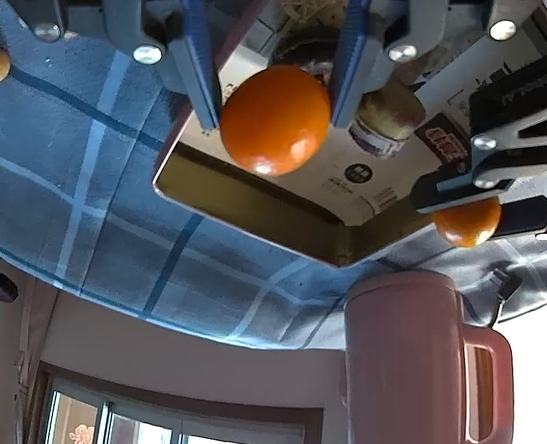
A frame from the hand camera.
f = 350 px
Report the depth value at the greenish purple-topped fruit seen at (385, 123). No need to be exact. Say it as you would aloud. Fifteen centimetres
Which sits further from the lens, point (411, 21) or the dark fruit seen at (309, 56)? The dark fruit seen at (309, 56)
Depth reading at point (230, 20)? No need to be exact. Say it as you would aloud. Fifteen centimetres
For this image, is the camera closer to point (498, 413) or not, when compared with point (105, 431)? Yes
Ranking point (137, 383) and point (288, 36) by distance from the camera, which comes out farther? Point (137, 383)
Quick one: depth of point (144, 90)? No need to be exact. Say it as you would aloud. Nineteen centimetres
